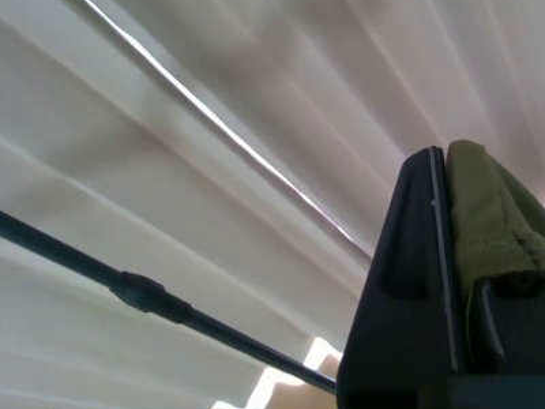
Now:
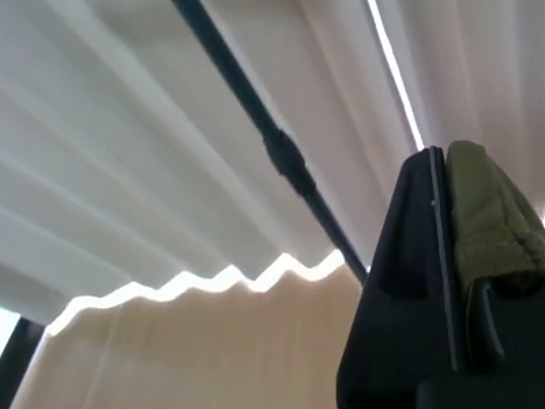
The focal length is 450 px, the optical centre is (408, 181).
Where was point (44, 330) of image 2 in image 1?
out of view
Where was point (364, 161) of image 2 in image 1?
[293, 251]
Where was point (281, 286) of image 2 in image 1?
[273, 399]
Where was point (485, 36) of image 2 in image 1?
[337, 103]
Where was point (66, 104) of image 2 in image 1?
out of view
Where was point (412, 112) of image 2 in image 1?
[306, 193]
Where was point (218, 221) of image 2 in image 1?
[181, 358]
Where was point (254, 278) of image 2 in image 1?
[245, 400]
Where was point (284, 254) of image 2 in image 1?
[264, 365]
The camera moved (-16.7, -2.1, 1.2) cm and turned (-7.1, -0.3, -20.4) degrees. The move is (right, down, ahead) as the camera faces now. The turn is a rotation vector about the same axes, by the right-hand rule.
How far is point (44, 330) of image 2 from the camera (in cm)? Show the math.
In image 1: out of view, so can't triangulate
Depth ≈ 141.4 cm
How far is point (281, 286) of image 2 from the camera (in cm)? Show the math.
In image 1: (273, 399)
Lens distortion: small
Corrected for the turn = (273, 399) rotated by (7.1, 0.3, 20.4) degrees = (226, 278)
Parallax in x = 226 − 281 = -55 px
Pixels from centre = 226 − 408 = -182 px
Depth = (focal length × move right − pixels from centre × move ahead) ÷ parallax = (450 × (-16.7) − (-182) × 1.2) ÷ (-55) = (-7515 − (-218.4)) ÷ (-55) = -7296.6 ÷ (-55) = 132.7 cm
